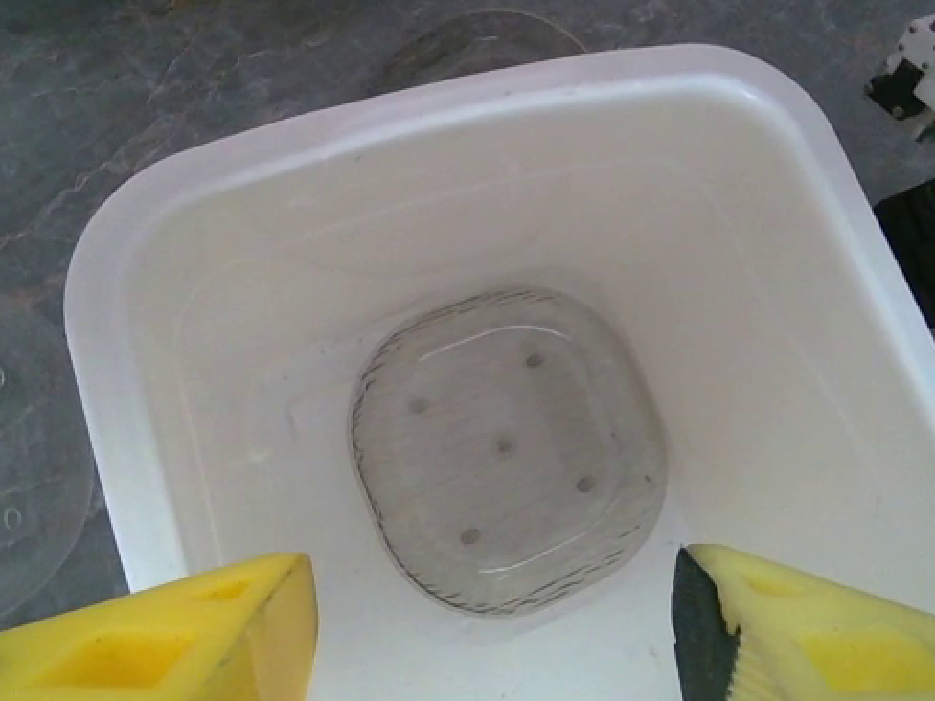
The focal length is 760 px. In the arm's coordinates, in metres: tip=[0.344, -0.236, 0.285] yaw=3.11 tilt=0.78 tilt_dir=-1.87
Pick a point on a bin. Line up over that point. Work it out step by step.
Bin: at (163, 230)
Where the gripper would land: (348, 551)
Gap right in the image ≈ -0.061 m
Gap up in the image ≈ 0.081 m
Image right, in the arm's axes = (cos(yaw), sin(yaw)) = (cos(3.11), sin(3.11)) = (-1.000, 0.032)
Image up, in the arm's axes = (-sin(yaw), cos(yaw)) = (-0.032, -1.000)
Move = gap right × image right + gap up × image up = -0.061 × (-1.000, 0.032) + 0.081 × (-0.032, -1.000) = (0.058, -0.083) m
New position = tip + move = (0.344, -0.236) + (0.058, -0.083) = (0.402, -0.319) m
Length of the move = √(0.058² + (-0.083)²) = 0.101 m
Lined up before the move (within 0.02 m)? 0.101 ≥ 0.02, so no
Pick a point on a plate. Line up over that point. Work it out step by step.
Plate: at (508, 451)
Where the gripper would land: (348, 551)
Gap right in the image ≈ 0.075 m
Gap up in the image ≈ 0.045 m
Image right, in the arm's axes = (cos(yaw), sin(yaw)) = (cos(3.11), sin(3.11)) = (-1.000, 0.032)
Image up, in the arm's axes = (-sin(yaw), cos(yaw)) = (-0.032, -1.000)
Move = gap right × image right + gap up × image up = 0.075 × (-1.000, 0.032) + 0.045 × (-0.032, -1.000) = (-0.076, -0.043) m
New position = tip + move = (0.344, -0.236) + (-0.076, -0.043) = (0.268, -0.279) m
Length of the move = √((-0.076)² + (-0.043)²) = 0.087 m
Lined up before the move (within 0.02 m)? 0.087 ≥ 0.02, so no
